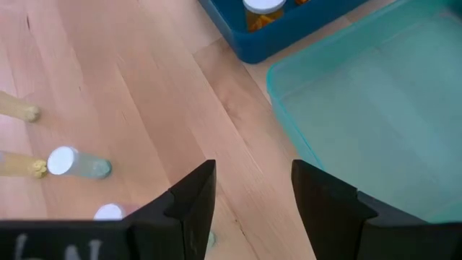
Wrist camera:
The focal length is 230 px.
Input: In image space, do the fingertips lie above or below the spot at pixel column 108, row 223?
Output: above
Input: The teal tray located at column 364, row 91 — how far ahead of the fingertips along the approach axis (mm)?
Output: 154 millimetres
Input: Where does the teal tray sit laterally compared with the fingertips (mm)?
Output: 134 millimetres to the right
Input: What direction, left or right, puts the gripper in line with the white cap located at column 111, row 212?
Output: left
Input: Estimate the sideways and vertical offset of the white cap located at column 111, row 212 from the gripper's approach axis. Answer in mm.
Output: 106 millimetres to the left, 71 millimetres down
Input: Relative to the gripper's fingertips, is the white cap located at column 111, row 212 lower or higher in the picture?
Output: lower
